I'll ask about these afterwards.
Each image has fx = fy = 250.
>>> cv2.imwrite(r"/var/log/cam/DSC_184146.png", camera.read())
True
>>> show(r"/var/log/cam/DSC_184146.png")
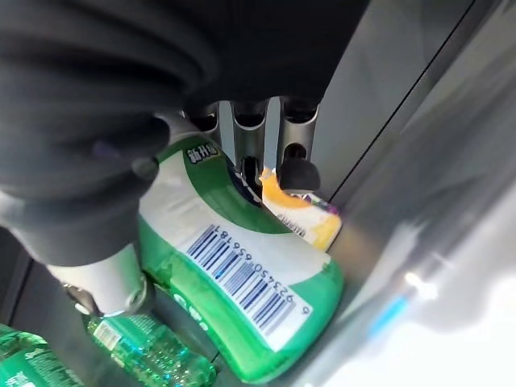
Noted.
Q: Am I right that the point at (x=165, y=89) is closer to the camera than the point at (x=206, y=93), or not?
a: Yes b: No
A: a
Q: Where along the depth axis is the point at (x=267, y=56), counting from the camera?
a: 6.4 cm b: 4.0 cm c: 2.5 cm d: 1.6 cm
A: a
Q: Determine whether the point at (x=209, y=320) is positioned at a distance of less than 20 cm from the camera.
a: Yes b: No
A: a
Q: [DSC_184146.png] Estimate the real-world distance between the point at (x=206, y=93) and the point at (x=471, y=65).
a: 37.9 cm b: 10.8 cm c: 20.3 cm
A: c
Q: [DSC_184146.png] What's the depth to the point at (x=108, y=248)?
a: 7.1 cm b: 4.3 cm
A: a
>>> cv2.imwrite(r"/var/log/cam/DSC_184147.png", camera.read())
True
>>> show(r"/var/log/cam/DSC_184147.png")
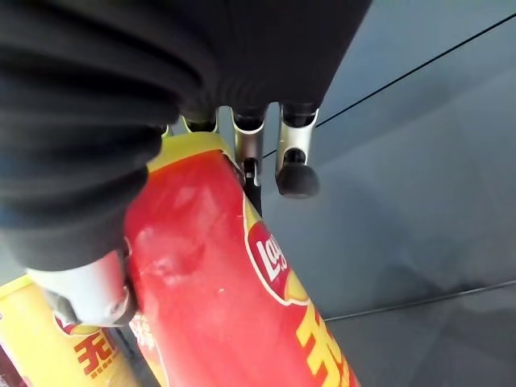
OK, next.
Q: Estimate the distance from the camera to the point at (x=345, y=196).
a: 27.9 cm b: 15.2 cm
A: a
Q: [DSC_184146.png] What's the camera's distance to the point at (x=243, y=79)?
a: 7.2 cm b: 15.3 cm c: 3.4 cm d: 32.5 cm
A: a
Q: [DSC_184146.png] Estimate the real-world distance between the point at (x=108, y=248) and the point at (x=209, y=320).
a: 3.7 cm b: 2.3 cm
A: a
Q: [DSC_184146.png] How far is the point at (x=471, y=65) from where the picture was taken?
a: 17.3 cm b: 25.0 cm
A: a
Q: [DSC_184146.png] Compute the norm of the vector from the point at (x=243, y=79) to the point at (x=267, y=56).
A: 1.0 cm
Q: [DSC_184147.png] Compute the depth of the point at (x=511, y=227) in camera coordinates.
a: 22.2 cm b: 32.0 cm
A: a
